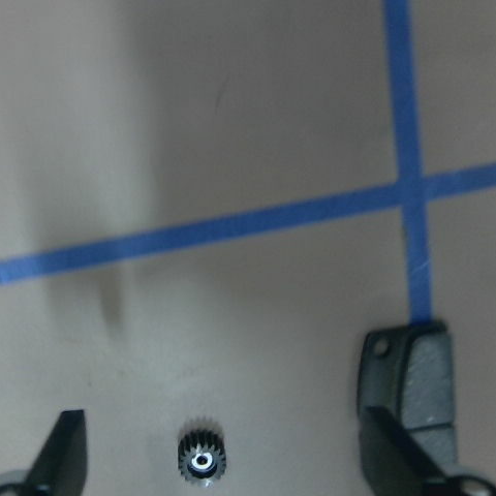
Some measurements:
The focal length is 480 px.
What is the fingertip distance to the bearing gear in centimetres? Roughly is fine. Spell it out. seven centimetres
